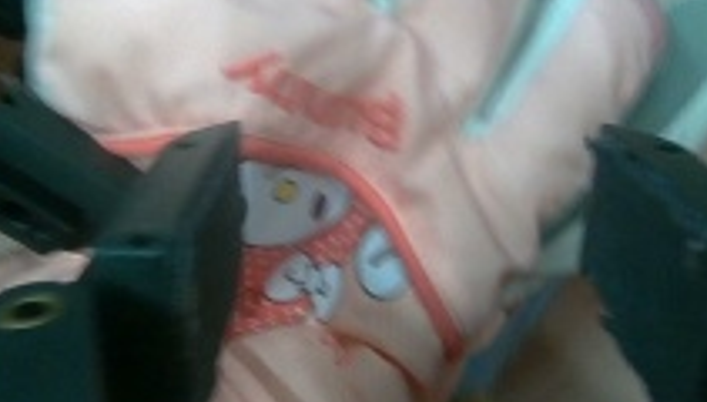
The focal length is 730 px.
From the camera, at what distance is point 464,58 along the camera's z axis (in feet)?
0.457

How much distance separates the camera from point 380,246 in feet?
0.445

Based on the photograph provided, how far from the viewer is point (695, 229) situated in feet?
0.240

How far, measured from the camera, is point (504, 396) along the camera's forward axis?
0.186 m

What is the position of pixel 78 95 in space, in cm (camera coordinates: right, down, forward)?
(-5.1, -2.0, 13.5)

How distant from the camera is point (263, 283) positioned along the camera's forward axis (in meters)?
0.127

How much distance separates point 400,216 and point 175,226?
0.068 m

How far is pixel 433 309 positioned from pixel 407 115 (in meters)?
0.037

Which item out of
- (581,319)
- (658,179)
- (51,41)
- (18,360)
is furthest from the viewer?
(581,319)

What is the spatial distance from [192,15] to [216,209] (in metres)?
0.058

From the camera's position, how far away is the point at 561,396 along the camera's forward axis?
183 millimetres

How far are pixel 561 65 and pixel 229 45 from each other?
6.3 centimetres

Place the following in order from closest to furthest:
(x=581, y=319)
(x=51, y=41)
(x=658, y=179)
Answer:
(x=658, y=179) → (x=51, y=41) → (x=581, y=319)

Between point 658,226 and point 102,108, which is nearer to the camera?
point 658,226

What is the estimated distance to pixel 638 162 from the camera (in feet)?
0.287

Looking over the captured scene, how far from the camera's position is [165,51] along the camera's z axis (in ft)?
0.429

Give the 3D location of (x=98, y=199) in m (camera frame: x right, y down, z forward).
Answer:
(-0.036, 0.000, 0.102)

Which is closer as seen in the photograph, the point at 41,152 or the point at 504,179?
the point at 41,152

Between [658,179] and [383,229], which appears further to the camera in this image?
[383,229]

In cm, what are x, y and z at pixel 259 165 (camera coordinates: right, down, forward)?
(-1.7, -0.7, 13.2)

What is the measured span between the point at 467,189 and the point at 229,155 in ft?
0.193

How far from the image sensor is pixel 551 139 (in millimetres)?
139

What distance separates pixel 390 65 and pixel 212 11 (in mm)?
34
